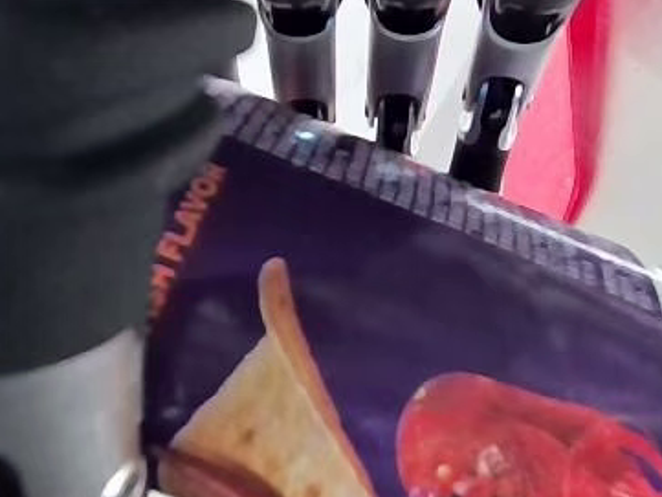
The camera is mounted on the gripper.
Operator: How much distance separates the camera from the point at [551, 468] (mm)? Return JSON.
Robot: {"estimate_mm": 88}
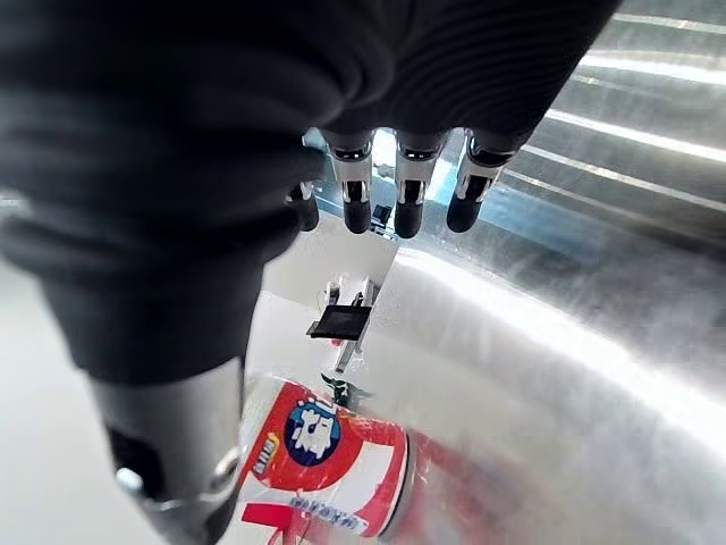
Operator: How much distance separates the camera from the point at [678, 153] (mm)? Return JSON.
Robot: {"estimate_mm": 168}
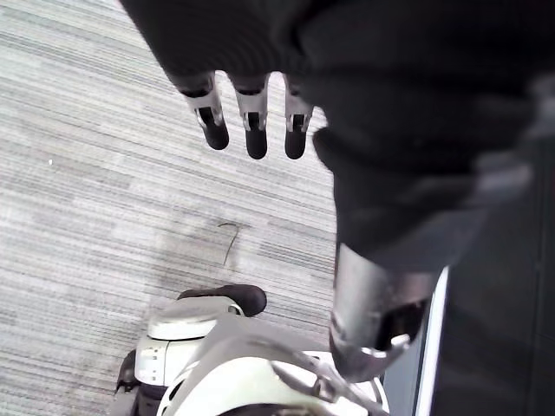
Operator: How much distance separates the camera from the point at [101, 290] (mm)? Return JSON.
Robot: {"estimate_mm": 525}
